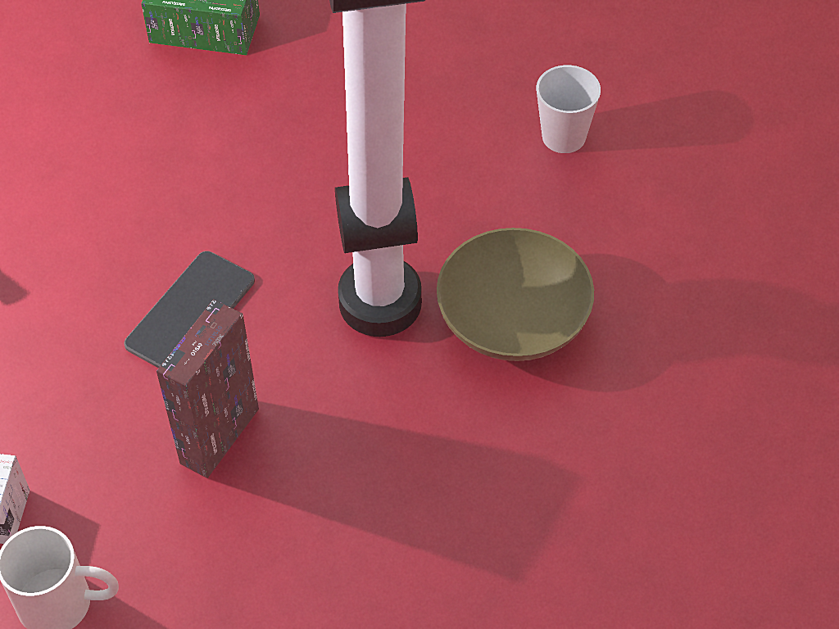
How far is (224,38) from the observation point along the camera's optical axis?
6.835 feet

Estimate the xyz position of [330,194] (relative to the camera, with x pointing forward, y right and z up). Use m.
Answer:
(1.973, -0.104, 0.141)

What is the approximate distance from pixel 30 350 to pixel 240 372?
282 millimetres

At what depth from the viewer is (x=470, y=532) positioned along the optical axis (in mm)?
1718

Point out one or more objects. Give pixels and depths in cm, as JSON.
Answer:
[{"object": "mug", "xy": [41, 570], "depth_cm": 169.0}, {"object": "bowl", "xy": [514, 293], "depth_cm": 188.4}]

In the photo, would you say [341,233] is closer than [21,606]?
No

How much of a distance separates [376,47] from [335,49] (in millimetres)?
690

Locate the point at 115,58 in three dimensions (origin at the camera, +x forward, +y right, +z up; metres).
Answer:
(2.101, -0.380, 0.320)

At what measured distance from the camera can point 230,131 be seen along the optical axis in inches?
79.94

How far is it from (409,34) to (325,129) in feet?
0.612

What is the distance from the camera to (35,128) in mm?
2036

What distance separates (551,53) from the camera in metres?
2.098

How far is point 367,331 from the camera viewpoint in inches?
72.73

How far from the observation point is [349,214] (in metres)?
1.712

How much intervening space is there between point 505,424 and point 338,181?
0.384 metres

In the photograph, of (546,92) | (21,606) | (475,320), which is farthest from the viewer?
(546,92)

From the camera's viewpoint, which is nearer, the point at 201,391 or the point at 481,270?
the point at 201,391

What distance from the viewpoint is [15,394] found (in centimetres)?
181.9
